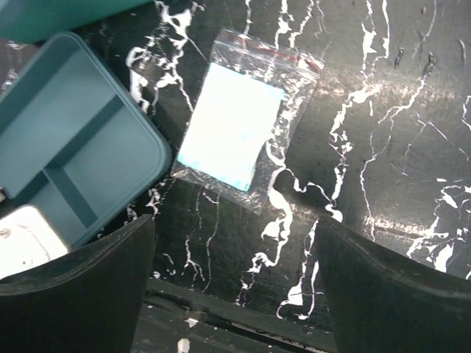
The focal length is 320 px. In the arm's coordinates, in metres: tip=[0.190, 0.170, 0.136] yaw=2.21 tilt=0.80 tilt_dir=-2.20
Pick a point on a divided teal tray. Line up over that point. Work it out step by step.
Divided teal tray: pixel (65, 145)
Spot straight below the gripper: (279, 185)
Offset right in the image ~ -0.205 m
Offset up in the image ~ 0.036 m
Image right, in the arm's axes = (cos(yaw), sin(yaw)) = (cos(2.21), sin(2.21)) = (-0.597, 0.803)
Image up, in the arm's axes = (-sin(yaw), cos(yaw)) = (-0.803, -0.597)
Move = offset right * image right + offset up * image up = -0.205 * (-0.597, 0.803) + 0.036 * (-0.803, -0.597) = (0.093, -0.186) m
Target = tip + move = (0.190, 0.170) + (0.093, -0.186) = (0.283, -0.016) m
Length of the move = sqrt(0.093**2 + (-0.186)**2) = 0.208 m
Already lined up (within 0.02 m)? 0.208 >= 0.02, so no
